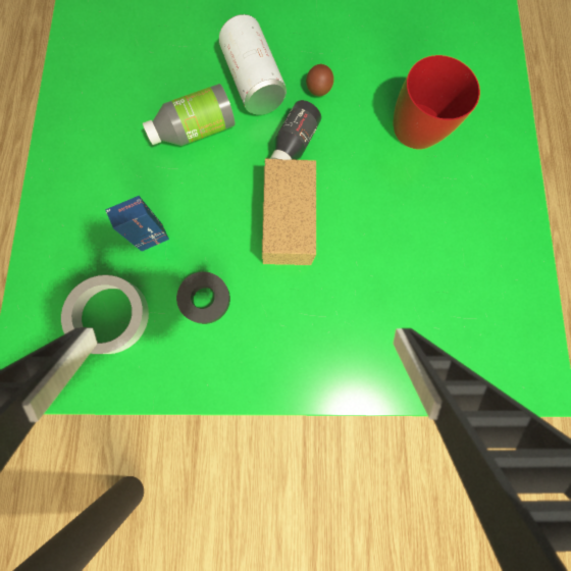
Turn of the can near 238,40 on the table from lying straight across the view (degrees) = 69
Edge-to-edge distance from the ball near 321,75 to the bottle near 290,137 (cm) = 4.0
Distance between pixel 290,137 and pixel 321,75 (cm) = 11.7
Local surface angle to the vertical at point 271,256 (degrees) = 2
